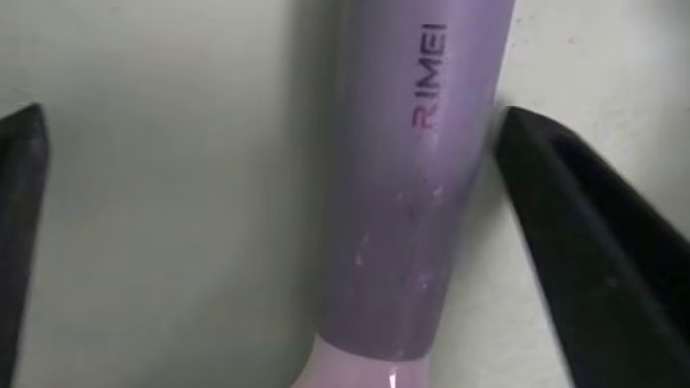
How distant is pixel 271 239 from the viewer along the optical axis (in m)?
0.13

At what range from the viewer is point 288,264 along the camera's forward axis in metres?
0.13

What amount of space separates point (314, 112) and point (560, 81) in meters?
0.04

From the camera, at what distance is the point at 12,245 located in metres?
0.10

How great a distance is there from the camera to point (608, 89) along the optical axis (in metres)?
0.14

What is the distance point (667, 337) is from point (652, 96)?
0.199ft

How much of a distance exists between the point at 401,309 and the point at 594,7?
5.6cm

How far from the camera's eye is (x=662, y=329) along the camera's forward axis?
87mm

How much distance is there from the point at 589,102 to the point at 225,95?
0.187 feet

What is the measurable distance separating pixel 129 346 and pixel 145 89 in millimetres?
42

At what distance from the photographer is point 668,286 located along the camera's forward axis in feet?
0.32

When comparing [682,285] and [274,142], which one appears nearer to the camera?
[682,285]

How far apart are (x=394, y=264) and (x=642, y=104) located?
0.05m

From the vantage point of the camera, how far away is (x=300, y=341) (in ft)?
0.45

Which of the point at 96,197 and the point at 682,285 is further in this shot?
the point at 96,197

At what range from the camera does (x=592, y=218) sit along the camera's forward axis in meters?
0.10

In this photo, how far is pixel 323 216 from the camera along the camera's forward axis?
0.13 m

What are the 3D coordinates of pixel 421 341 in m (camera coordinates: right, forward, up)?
(0.010, 0.126, -0.022)

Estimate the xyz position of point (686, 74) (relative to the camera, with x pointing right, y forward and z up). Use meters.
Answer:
(0.052, 0.138, 0.019)

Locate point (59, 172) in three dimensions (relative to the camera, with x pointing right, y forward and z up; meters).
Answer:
(-0.046, 0.126, 0.003)
